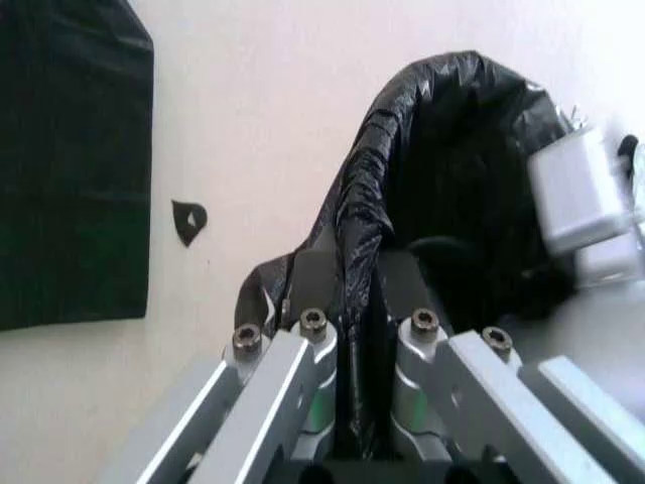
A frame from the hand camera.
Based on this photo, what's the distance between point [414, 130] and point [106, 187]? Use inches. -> approx. 13.2 inches
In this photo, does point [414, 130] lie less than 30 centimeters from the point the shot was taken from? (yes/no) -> yes
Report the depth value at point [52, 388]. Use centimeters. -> approx. 38.2 centimeters
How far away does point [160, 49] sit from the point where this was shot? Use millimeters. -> approx. 364 millimeters
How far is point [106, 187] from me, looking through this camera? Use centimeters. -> approx. 34.4 centimeters
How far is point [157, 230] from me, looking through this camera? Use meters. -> approx. 0.413 meters
